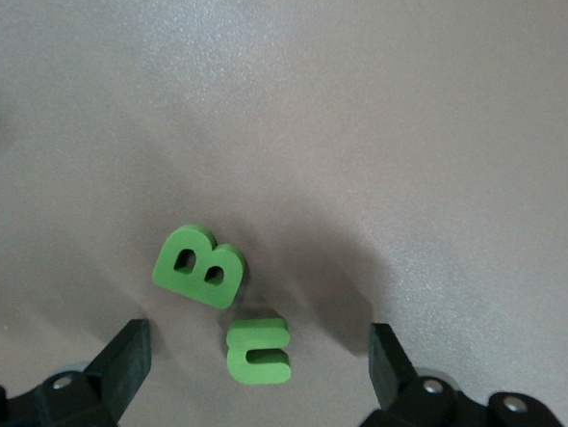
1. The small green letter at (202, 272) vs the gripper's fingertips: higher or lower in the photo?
Higher.
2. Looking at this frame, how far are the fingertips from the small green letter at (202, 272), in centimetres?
Approximately 4.9 cm.
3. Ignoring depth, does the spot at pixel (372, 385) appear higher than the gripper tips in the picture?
No.
